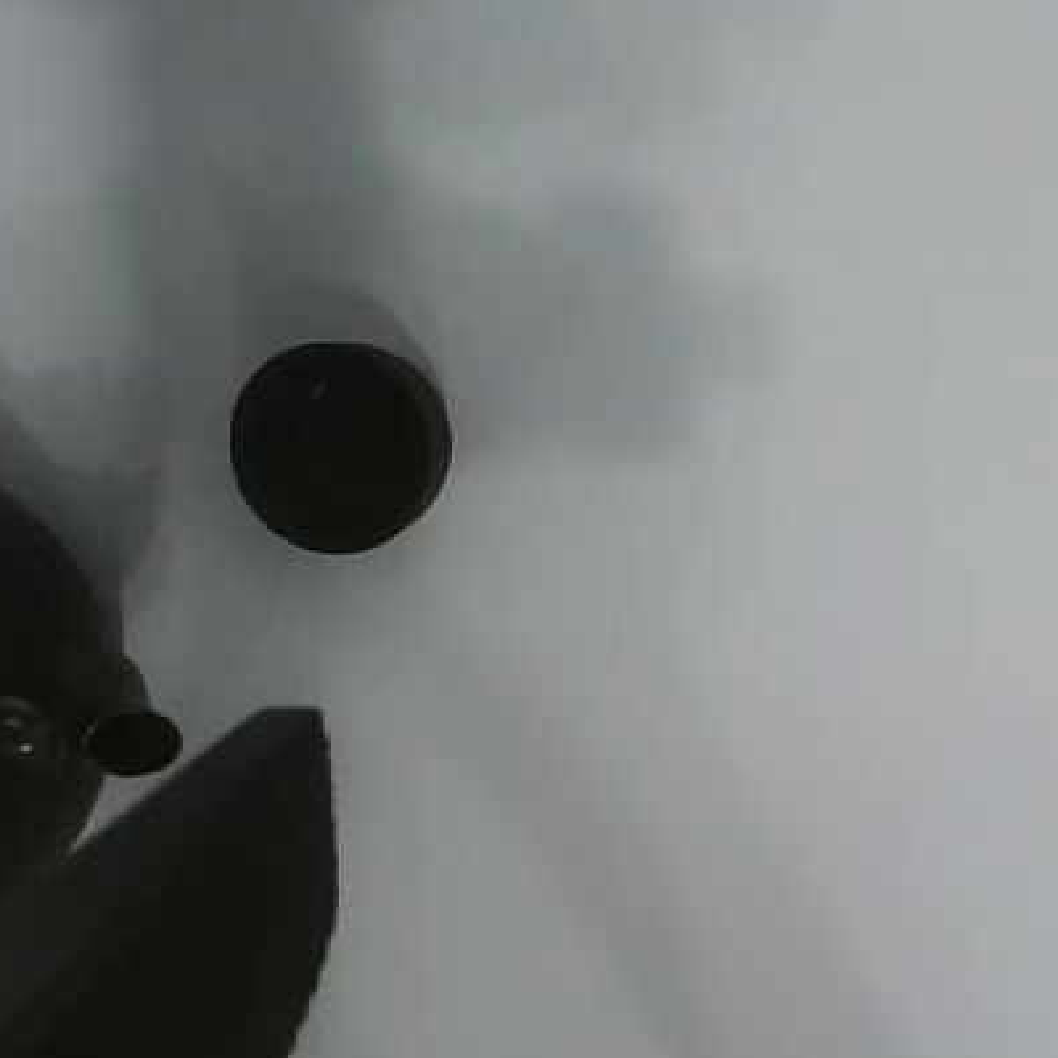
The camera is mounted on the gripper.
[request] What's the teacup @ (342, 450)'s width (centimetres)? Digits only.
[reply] 5.0
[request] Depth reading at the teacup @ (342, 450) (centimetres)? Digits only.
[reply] 31.3
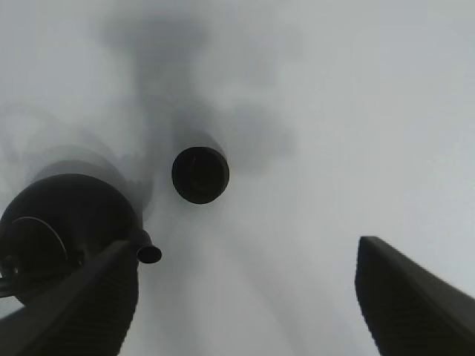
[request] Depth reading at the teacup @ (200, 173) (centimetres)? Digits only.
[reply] 32.4
